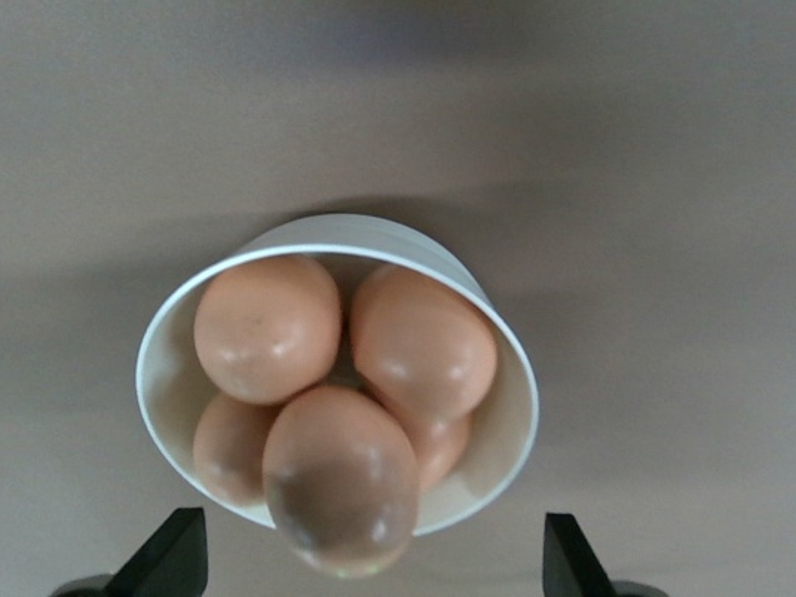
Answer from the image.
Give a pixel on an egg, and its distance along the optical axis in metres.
(340, 478), 0.149m
